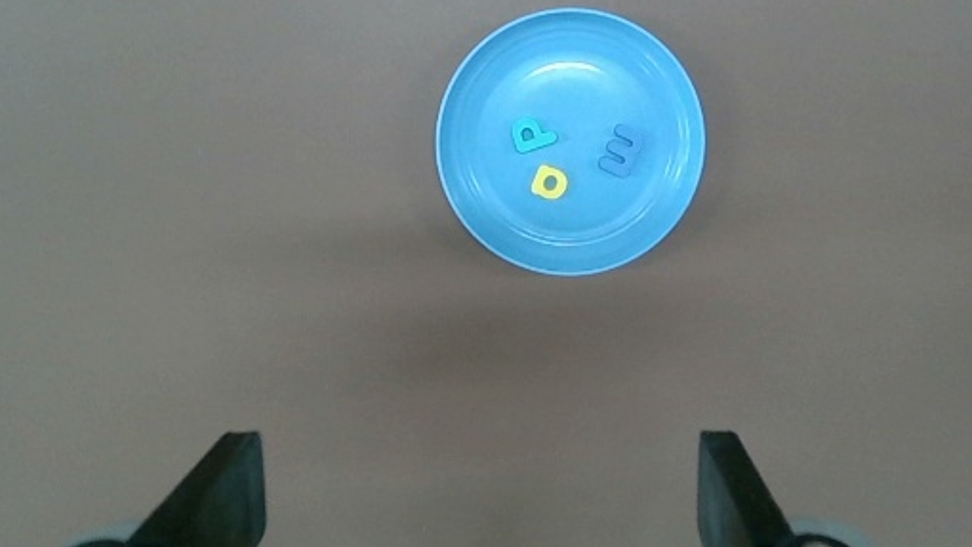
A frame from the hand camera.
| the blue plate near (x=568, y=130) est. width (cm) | 19.5 |
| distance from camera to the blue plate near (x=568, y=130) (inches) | 22.0 |
